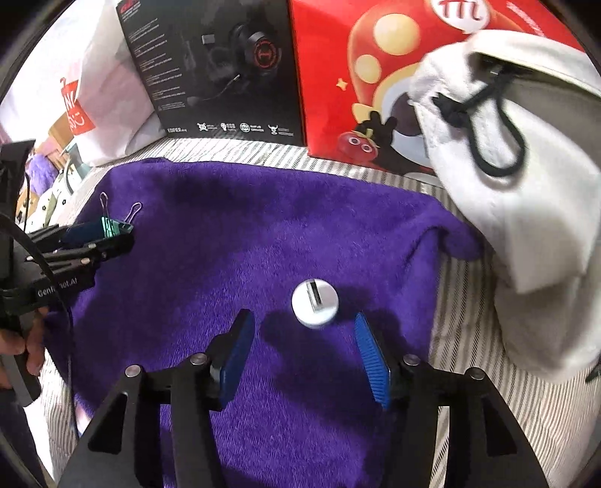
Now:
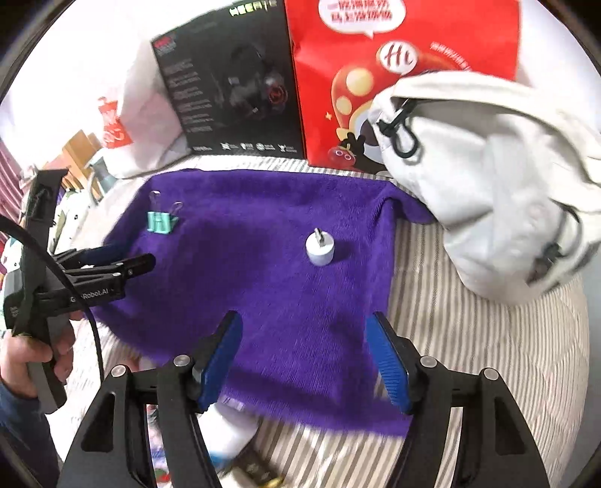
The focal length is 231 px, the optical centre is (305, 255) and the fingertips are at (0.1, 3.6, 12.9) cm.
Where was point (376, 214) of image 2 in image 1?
[410, 250]
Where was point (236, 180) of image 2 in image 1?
[203, 177]
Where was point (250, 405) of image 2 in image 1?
out of view
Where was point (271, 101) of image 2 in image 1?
[258, 65]
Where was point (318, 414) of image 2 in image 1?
out of view
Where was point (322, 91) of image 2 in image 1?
[333, 45]
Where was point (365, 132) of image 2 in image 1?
[399, 113]
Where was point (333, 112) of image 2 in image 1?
[350, 78]
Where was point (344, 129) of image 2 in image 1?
[365, 105]
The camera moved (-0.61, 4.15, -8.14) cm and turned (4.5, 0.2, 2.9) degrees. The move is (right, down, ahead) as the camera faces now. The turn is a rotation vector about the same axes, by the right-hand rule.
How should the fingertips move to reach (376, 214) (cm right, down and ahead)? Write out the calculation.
Match in image 1: (410, 250)
Lens distortion: small
Without the rotation = (410, 250) rotated by (-4.5, -0.2, -2.9) degrees = (409, 263)
Parallax in y = 263 - 214 = 49 px
Pixels from centre = 263 - 255 = 8 px
Depth = (focal length * move down - pixels from centre * move ahead) / parallax = (231 * 4.15 - 8 * (-8.14)) / 49 = (958.65 - (-65.12)) / 49 = 1023.77 / 49 = 20.9 cm
Right of the camera: about 6.6 cm
Down from the camera: about -3.8 cm
From the fingertips = (right, down, depth) - fingertips = (6.6, -3.8, 20.9) - (0.1, 3.6, 12.9) = (6.5, -7.4, 8.0) cm
Is that point where the fingertips would close? no
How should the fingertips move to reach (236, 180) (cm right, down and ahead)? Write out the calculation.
Match in image 1: (203, 177)
Lens distortion: too large to triangulate
Depth: about 24.5 cm
Right of the camera: about -7.8 cm
Down from the camera: about -8.5 cm
From the fingertips = (right, down, depth) - fingertips = (-7.8, -8.5, 24.5) - (0.1, 3.6, 12.9) = (-7.9, -12.1, 11.6) cm
Is that point where the fingertips would close? no
